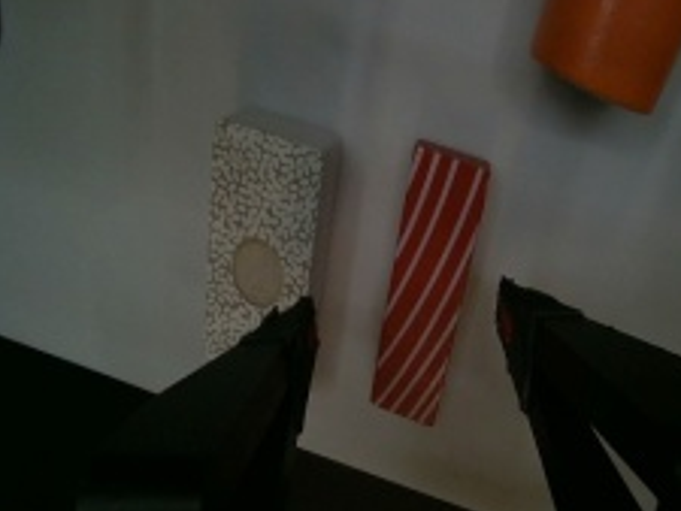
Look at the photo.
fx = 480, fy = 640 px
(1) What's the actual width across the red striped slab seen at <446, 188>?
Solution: about 1.0 inches
